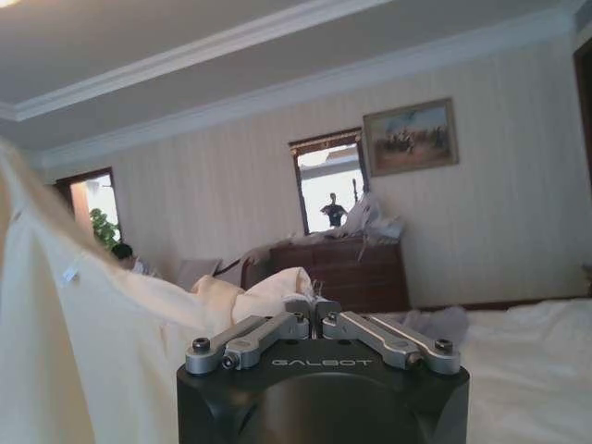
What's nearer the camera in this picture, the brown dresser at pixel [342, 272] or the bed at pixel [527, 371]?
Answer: bed
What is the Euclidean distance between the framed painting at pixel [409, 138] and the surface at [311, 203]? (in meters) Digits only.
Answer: 1.12
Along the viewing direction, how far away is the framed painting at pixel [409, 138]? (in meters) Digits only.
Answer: 3.40
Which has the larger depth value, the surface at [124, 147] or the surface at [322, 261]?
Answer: surface at [124, 147]
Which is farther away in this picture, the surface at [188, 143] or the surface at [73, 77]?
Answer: surface at [188, 143]
